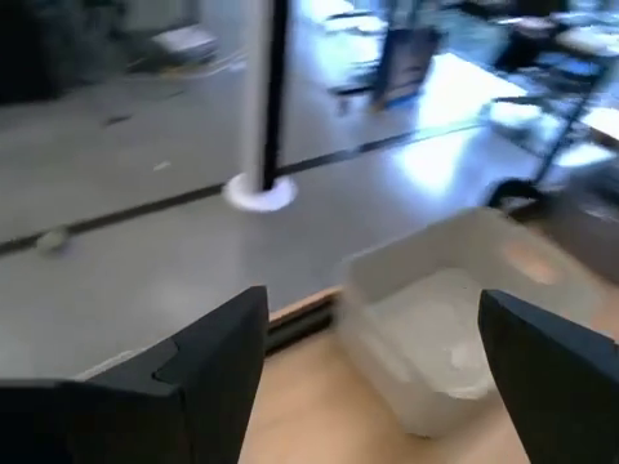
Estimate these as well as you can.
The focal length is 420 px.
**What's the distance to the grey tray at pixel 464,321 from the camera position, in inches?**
Roughly 15.7 in.

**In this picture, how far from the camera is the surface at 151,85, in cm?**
It's 259.8 cm away.

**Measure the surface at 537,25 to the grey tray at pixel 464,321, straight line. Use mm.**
About 1825 mm apart.

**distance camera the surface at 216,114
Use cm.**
The surface at 216,114 sits about 242.8 cm away.

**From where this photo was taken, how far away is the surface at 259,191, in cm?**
Somewhere near 185.5 cm.

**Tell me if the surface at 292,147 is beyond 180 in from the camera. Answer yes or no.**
no

